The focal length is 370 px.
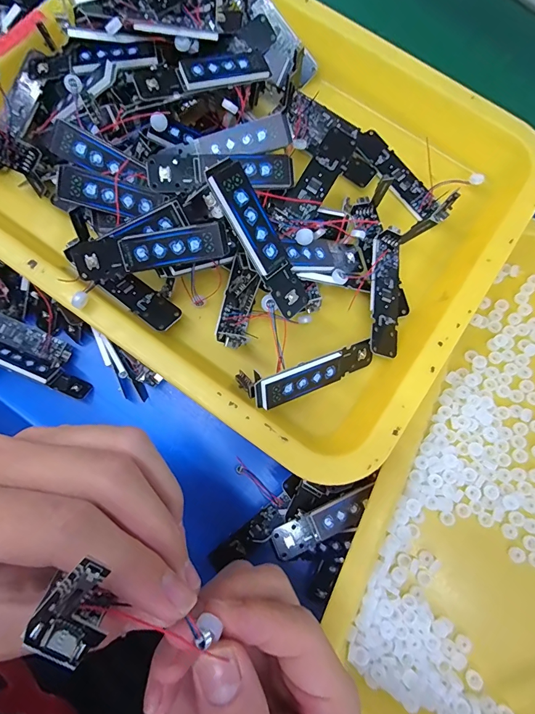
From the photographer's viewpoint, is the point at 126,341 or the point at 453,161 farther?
the point at 453,161

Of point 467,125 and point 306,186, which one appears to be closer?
point 306,186

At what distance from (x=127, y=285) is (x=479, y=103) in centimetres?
25.1

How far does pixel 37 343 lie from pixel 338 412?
224 millimetres

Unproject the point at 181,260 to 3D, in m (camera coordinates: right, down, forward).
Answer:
(-0.045, -0.050, 0.196)

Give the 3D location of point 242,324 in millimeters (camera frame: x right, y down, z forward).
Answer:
(-15, -19, 221)

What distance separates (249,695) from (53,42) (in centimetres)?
35.3

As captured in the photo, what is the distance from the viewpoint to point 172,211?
19.2cm

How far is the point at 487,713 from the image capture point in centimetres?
20.8

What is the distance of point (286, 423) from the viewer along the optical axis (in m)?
0.214

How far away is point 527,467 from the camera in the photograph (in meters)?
0.241

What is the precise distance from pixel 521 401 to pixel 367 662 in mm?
187

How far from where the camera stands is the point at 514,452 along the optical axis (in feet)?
0.799

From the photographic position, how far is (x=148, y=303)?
0.217 metres

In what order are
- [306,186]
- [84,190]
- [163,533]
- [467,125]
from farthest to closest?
[467,125] → [306,186] → [84,190] → [163,533]

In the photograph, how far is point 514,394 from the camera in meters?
0.253

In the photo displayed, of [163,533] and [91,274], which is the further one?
[91,274]

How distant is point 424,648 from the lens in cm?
21.7

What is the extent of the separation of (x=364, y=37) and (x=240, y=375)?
0.783 feet

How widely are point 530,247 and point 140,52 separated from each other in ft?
0.932

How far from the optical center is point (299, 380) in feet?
0.646

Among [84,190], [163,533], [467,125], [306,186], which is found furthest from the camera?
[467,125]

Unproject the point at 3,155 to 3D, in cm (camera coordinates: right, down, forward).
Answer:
(-15.4, -11.8, 21.8)
